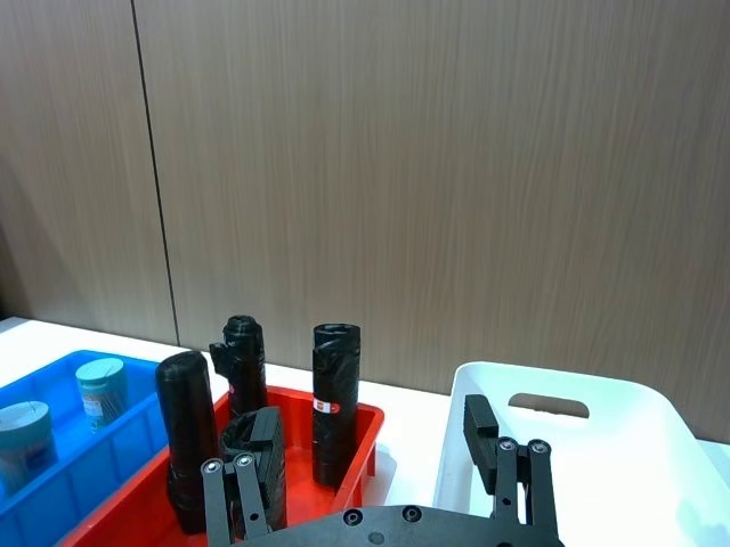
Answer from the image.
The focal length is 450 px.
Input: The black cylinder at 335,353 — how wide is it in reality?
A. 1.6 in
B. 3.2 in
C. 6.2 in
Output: A
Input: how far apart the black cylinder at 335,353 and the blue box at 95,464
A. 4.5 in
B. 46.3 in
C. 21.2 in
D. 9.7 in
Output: D
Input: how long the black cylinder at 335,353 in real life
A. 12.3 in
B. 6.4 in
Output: B
